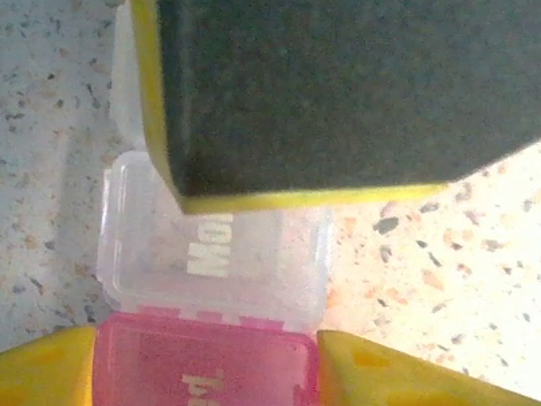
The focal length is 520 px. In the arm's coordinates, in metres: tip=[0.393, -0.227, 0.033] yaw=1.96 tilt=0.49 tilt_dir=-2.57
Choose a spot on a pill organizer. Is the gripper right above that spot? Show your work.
Pill organizer: at (206, 356)
Spot straight below the gripper: (205, 360)
Error right in the picture: about 0.001 m
Error up in the picture: about 0.002 m
Picture right, in the arm's axes = (cos(yaw), sin(yaw)) = (cos(1.96), sin(1.96)) = (-0.379, 0.925)
Picture up, in the arm's axes = (-sin(yaw), cos(yaw)) = (-0.925, -0.379)
Move = error right * picture right + error up * picture up = 0.001 * (-0.379, 0.925) + 0.002 * (-0.925, -0.379) = (-0.002, 0.000) m
New position = tip + move = (0.393, -0.227) + (-0.002, 0.000) = (0.391, -0.227) m
Length of the move = sqrt((-0.002)^2 + 0.000^2) = 0.002 m
Lined up (within 0.02 m)? 0.002 < 0.02, so yes
